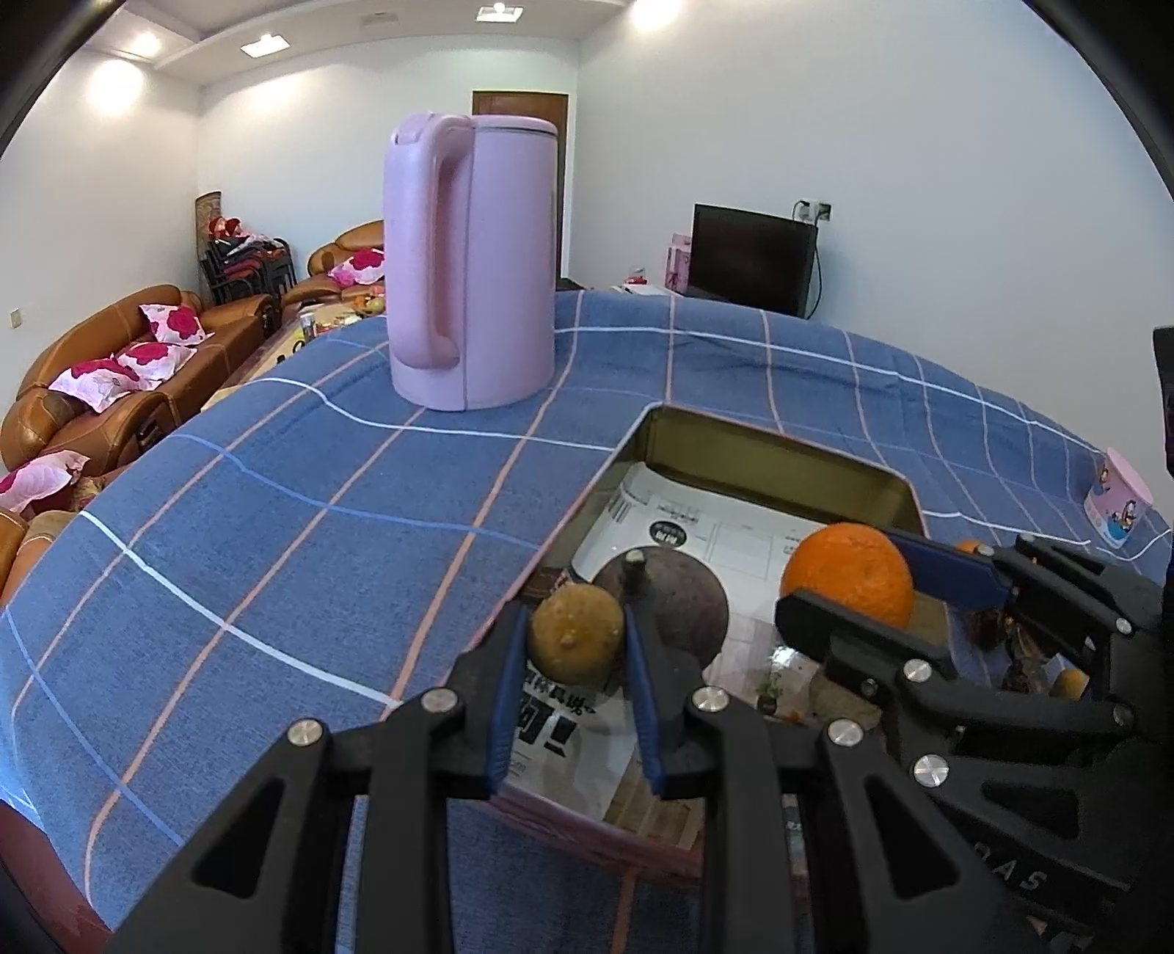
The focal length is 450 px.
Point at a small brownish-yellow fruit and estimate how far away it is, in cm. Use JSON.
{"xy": [577, 627], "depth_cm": 10.6}
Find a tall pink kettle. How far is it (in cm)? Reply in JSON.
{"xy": [470, 203], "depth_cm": 23.0}
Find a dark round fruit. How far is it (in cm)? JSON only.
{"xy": [690, 607], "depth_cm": 13.0}
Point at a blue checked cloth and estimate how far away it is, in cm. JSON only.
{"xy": [312, 548], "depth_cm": 19.3}
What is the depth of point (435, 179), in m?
0.183
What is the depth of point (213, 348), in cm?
175.1
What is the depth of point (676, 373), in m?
0.368
